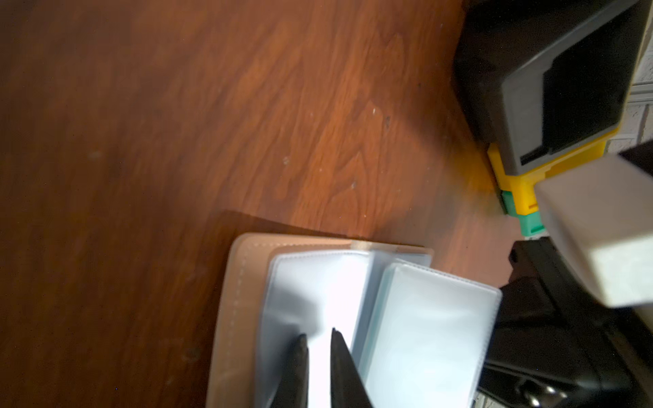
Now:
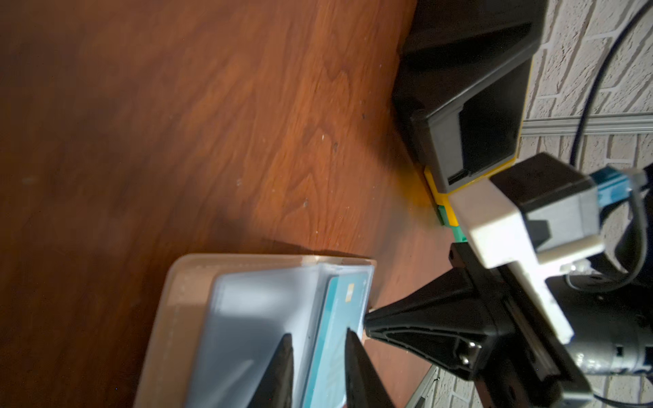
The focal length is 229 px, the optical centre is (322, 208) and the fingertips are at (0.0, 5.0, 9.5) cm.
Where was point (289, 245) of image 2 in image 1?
[336, 229]
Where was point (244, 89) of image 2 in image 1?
[291, 57]
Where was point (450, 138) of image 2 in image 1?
[528, 107]
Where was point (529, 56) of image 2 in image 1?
out of view
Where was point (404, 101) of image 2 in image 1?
[471, 64]
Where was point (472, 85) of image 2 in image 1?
[564, 37]
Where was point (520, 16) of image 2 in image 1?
out of view
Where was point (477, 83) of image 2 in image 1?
[570, 33]
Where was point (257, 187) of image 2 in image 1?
[304, 166]
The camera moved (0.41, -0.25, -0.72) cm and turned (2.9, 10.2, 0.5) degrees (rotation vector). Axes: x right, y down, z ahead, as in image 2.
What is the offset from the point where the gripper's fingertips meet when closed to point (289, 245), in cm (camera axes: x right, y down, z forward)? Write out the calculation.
Same point in image 1: (336, 229)
Lens distortion: small
With the camera's turn undone = (336, 229) rotated by (-2.9, -10.2, -0.5) degrees = (295, 241)
Shift in x = 295 − 289 = 6 px, too small to triangulate
Estimated depth ≈ 11.0 cm
Right of the camera = (x − centre x) × depth ÷ focal length = (289 − 322) × 11.0 ÷ 229 = -1.6 cm
Down from the camera = (y − centre y) × depth ÷ focal length = (245 − 208) × 11.0 ÷ 229 = 1.8 cm
Offset = (right, down, depth) − fingertips = (-1.6, 1.8, 11.0) − (0.0, 5.0, 9.5) = (-1.6, -3.2, 1.5) cm
Is that point where the fingertips would close? no
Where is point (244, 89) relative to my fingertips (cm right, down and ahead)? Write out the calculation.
Same point in image 1: (291, 57)
Lens distortion: small
With the camera's turn undone = (291, 57) rotated by (-2.9, -10.2, -0.5) degrees = (248, 68)
Shift in y = 68 − 89 = -21 px
Pixels from centre = 68 − 208 = -140 px
Depth = (focal length × move down − pixels from centre × move ahead) ÷ shift = (229 × (-0.25) − (-140) × (-0.72)) ÷ (-21) = (-57.25 − 100.8) ÷ (-21) = -158.05 ÷ (-21) = 7.5 cm
Right of the camera ≈ -2.6 cm
Down from the camera ≈ -3.7 cm
Offset = (right, down, depth) − fingertips = (-2.6, -3.7, 7.5) − (0.0, 5.0, 9.5) = (-2.6, -8.7, -2.0) cm
Is that point where the fingertips would close? no
